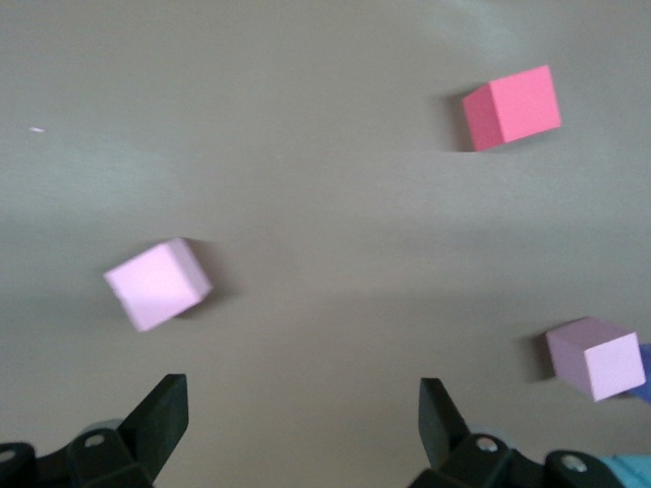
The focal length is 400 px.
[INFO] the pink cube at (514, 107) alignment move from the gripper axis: Right 18.7 cm; up 17.8 cm.
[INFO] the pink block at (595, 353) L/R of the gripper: Right.
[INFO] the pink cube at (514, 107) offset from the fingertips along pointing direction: 22.6 cm.
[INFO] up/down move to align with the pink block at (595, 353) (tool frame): Down 6.8 cm.
